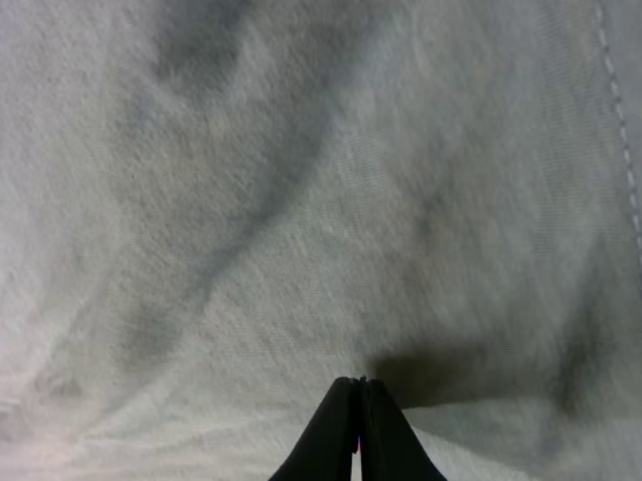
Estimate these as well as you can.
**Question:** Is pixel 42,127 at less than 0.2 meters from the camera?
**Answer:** yes

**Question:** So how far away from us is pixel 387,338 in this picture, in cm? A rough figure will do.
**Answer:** Its depth is about 9 centimeters.

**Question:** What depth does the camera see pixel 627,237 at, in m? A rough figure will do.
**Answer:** 0.06 meters from the camera.

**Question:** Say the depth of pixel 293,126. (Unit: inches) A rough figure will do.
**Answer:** Somewhere near 3 inches.

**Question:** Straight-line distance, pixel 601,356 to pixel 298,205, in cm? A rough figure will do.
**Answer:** Looks like 6 centimeters.

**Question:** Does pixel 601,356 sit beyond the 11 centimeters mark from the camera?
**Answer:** no

